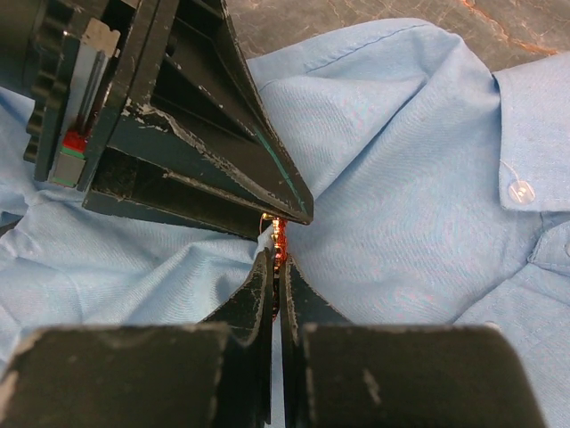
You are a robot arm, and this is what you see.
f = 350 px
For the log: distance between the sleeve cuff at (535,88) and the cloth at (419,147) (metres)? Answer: Taking depth into account, the sleeve cuff at (535,88) and the cloth at (419,147) are 0.069 metres apart.
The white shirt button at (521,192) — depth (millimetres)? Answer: The estimated depth of the white shirt button at (521,192) from the camera is 166 millimetres.
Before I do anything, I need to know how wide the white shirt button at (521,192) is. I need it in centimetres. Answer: The white shirt button at (521,192) is approximately 1.1 centimetres in width.
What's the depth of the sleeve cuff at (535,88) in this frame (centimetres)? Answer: Looking through the camera, the sleeve cuff at (535,88) is about 18.1 centimetres away.
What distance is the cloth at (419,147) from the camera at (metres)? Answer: The depth of the cloth at (419,147) is 0.181 metres.
